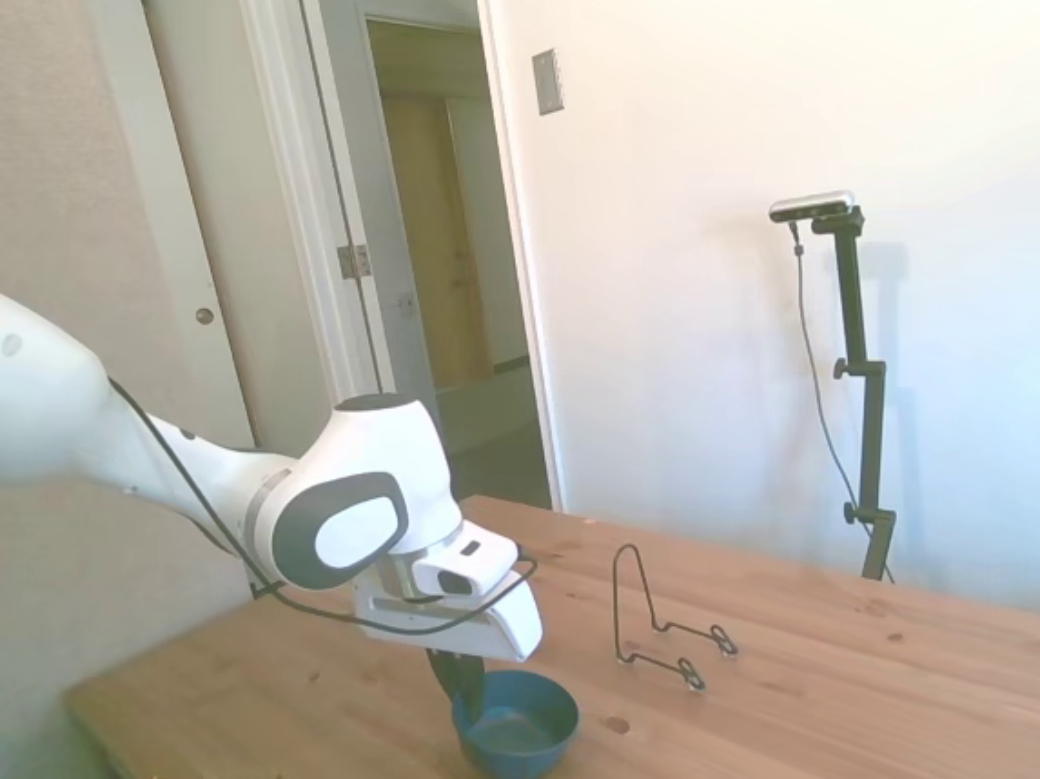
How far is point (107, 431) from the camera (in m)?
0.495
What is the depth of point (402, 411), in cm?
59.4
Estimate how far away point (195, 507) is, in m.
0.587
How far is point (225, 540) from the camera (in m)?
0.590
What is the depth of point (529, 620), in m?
0.641
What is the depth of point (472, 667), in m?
0.695
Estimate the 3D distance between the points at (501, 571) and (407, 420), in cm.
15.5
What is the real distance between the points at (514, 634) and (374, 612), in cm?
16.6
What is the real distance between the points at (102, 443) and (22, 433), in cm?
10.6
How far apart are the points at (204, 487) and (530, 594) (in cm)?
29.1
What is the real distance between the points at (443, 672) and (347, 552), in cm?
22.1
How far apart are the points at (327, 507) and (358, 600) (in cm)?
21.0
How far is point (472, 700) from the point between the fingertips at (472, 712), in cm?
3.3
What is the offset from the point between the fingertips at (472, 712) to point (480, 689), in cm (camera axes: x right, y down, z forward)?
0.9, -2.9, -1.3
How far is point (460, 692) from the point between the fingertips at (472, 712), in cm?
3.7
